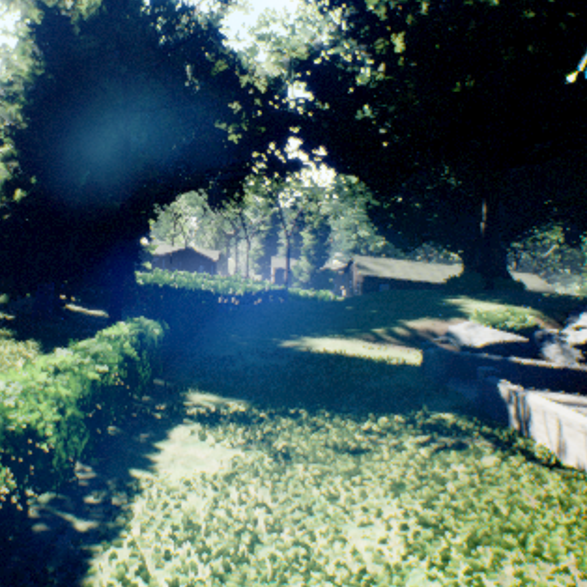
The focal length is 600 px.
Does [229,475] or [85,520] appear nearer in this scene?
[85,520]

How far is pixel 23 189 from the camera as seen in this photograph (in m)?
26.9

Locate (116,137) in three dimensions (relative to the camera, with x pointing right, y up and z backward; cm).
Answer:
(-974, 861, -3100)

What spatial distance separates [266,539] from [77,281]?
2251 centimetres

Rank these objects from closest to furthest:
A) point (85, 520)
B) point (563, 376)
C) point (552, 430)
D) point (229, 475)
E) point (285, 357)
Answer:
point (85, 520) → point (229, 475) → point (552, 430) → point (563, 376) → point (285, 357)

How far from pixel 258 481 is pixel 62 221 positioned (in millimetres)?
20224

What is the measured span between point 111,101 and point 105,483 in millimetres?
23218

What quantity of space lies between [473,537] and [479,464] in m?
3.30

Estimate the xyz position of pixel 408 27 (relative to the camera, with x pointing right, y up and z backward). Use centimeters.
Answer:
(751, 1796, -4001)

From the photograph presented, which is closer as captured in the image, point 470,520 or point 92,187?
point 470,520

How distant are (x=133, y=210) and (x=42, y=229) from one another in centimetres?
610

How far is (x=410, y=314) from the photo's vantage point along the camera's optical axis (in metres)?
36.4

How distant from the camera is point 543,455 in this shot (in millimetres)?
12456

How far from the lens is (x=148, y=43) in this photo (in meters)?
23.7

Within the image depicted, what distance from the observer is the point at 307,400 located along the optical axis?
1697cm

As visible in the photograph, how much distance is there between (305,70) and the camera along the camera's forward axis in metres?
48.6

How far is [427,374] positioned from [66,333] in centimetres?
1489

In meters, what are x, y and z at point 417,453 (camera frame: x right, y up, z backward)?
(2.12, -2.81, -12.18)

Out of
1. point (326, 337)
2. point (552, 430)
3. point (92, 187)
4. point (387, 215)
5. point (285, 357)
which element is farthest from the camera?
point (387, 215)

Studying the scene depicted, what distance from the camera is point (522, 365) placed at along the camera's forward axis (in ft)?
70.2

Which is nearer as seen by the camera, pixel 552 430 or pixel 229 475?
pixel 229 475

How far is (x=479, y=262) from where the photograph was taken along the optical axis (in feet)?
148

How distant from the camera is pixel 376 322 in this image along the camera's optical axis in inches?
1379
